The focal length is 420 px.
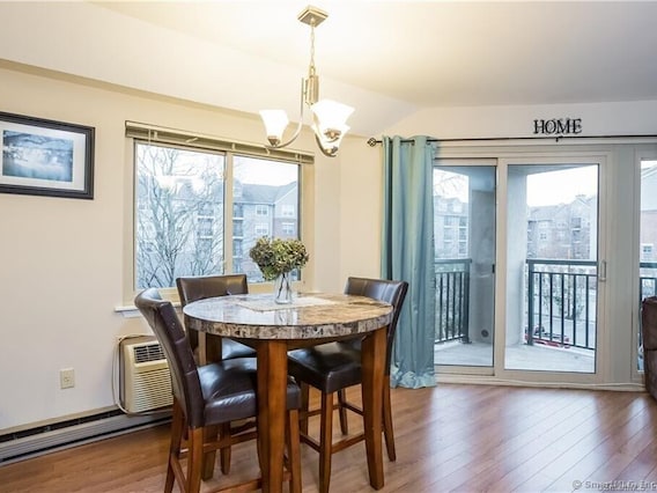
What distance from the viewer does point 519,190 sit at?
3646mm

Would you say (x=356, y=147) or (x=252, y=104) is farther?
(x=356, y=147)

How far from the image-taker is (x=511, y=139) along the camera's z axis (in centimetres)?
351

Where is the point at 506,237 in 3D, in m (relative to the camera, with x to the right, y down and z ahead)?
(1.52, -0.07, 3.59)

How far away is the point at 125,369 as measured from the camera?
251 cm

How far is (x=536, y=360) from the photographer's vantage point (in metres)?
3.69

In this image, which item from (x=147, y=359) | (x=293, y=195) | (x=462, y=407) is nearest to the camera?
(x=147, y=359)

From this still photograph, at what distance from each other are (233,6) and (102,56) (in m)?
0.80

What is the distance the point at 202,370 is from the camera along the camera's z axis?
73.1 inches

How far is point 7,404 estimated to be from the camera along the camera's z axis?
2.23 meters

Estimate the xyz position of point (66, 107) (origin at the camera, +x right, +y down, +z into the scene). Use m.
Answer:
(-1.51, -0.80, 2.38)

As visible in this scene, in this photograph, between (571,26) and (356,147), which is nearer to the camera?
(571,26)

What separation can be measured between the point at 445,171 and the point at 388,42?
5.04 feet

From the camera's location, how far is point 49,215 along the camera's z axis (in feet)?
7.64

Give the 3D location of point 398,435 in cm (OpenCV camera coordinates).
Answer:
(43, 117, 258)

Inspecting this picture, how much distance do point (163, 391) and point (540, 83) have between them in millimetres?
3367

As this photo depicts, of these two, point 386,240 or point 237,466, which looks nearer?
point 237,466

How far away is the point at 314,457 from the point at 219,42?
2.48 metres

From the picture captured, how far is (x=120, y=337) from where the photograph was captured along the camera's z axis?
2591 millimetres

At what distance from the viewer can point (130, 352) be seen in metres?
2.51

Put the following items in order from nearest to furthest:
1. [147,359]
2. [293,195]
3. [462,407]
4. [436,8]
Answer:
1. [436,8]
2. [147,359]
3. [462,407]
4. [293,195]

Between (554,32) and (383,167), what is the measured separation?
159 centimetres

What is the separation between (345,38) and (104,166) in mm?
1632
